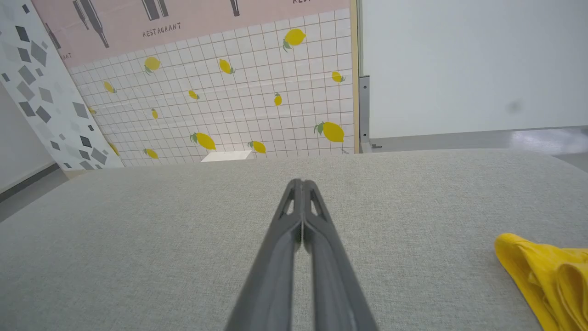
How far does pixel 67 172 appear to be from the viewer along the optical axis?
143.0 centimetres

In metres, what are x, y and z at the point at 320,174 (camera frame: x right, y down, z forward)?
(0.044, 0.016, 0.373)

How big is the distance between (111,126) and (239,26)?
862 millimetres

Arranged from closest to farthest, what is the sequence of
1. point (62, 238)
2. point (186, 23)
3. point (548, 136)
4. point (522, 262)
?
1. point (522, 262)
2. point (62, 238)
3. point (186, 23)
4. point (548, 136)

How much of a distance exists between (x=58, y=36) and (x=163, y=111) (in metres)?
0.54

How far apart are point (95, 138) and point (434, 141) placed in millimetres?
1751

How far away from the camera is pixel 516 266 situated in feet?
0.60

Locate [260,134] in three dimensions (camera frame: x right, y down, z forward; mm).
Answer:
(-149, -132, 1005)

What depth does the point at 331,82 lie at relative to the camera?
839 millimetres

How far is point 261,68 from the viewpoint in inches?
33.76

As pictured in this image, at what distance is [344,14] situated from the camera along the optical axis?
726mm

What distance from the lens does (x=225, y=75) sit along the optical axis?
89.3cm

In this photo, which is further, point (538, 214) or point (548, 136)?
point (548, 136)

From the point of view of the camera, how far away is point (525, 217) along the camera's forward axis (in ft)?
0.77

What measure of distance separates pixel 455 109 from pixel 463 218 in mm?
944

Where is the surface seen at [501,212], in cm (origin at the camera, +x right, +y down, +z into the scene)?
(23.2, 5.4, 24.6)

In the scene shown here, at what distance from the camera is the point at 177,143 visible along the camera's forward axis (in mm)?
1118

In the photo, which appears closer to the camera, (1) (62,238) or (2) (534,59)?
(1) (62,238)

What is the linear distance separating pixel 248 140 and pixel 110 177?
58.1 centimetres

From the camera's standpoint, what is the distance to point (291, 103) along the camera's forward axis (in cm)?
90.5

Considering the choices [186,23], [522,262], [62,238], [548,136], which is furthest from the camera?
[548,136]

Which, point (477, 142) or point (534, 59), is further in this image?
point (477, 142)

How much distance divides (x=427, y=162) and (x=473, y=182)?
0.07 m
